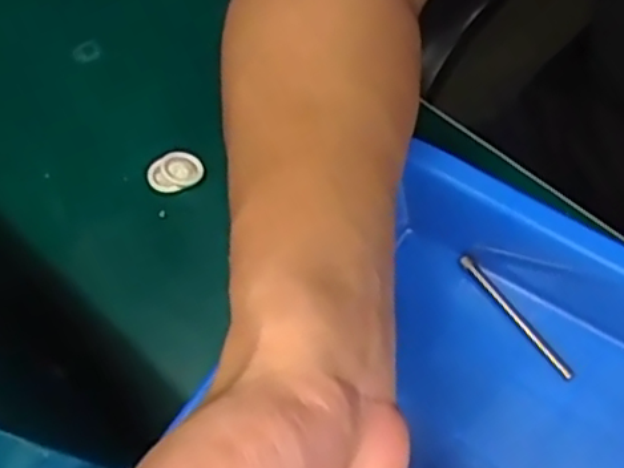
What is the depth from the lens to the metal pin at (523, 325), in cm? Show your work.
Opposite edges: (461, 255), (572, 377)
Real span across the line of sight ~ 7.3 cm
Span in the image = sqrt((572 - 461)**2 + (377 - 255)**2) = 165 px
Focal length ~ 780 px
Depth = focal length * real span / span in the image = 780 * 7.3 / 165 = 34.5 cm
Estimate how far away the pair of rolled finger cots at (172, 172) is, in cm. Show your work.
Opposite edges: (146, 172), (205, 172)
Real span across the line of sight ~ 3.0 cm
Span in the image = 205 - 146 = 59 px
Depth = focal length * real span / span in the image = 780 * 3.0 / 59 = 39.7 cm
